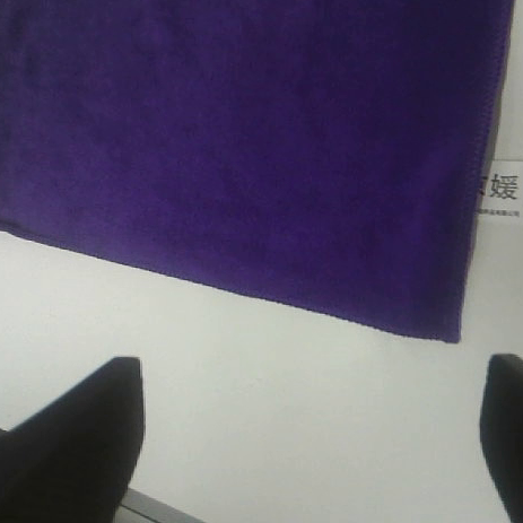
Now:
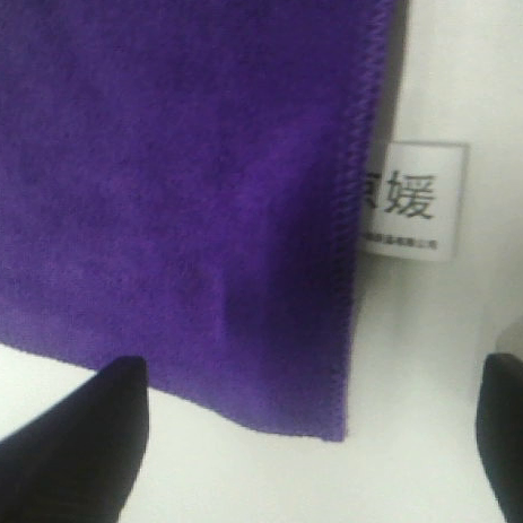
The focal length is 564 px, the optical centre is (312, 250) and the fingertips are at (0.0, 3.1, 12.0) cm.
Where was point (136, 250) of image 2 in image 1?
[335, 223]
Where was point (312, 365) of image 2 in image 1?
[443, 291]
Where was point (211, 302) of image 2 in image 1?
[380, 254]
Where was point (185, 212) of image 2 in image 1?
[370, 201]
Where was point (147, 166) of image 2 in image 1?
[350, 174]
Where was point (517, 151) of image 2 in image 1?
out of view
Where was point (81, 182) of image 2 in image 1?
[310, 187]
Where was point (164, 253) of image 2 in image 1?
[353, 225]
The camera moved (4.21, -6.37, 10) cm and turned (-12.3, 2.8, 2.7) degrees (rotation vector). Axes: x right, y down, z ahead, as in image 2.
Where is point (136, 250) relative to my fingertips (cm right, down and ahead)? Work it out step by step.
Match in image 1: (335, 223)
Lens distortion: small
With the camera's turn undone = (335, 223) rotated by (12.3, -2.8, -2.7) degrees = (303, 98)
Parallax in x = 303 − 136 = 167 px
Pixels from centre = 303 − 312 = -9 px
Depth = (focal length × move right − pixels from centre × move ahead) ÷ parallax = (564 × 4.21 − (-9) × 10) ÷ 167 = (2374.44 − (-90)) ÷ 167 = 2464.44 ÷ 167 = 14.8 cm
Right of the camera = (x − centre x) × depth ÷ focal length = (136 − 312) × 14.8 ÷ 564 = -4.6 cm
Down from the camera = (y − centre y) × depth ÷ focal length = (250 − 250) × 14.8 ÷ 564 = 0.0 cm
From the fingertips = (right, down, depth) − fingertips = (-4.6, 0.0, 14.8) − (0.0, 3.1, 12.0) = (-4.6, -3.1, 2.8) cm
If I closed now, would that point be between the fingertips? no
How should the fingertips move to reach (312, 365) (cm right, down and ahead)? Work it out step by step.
Match in image 1: (443, 291)
Lens distortion: small
With the camera's turn undone = (443, 291) rotated by (12.3, -2.8, -2.7) degrees = (414, 164)
Parallax in y = 164 − 365 = -201 px
Pixels from centre = 164 − 250 = -86 px
Depth = (focal length × move down − pixels from centre × move ahead) ÷ parallax = (564 × (-6.37) − (-86) × 10) ÷ (-201) = (-3592.68 − (-860)) ÷ (-201) = -2732.68 ÷ (-201) = 13.6 cm
Right of the camera = (x − centre x) × depth ÷ focal length = (312 − 312) × 13.6 ÷ 564 = 0.0 cm
Down from the camera = (y − centre y) × depth ÷ focal length = (365 − 250) × 13.6 ÷ 564 = 2.8 cm
From the fingertips = (right, down, depth) − fingertips = (0.0, 2.8, 13.6) − (0.0, 3.1, 12.0) = (0.0, -0.3, 1.6) cm
If I closed now, would that point be between the fingertips? no
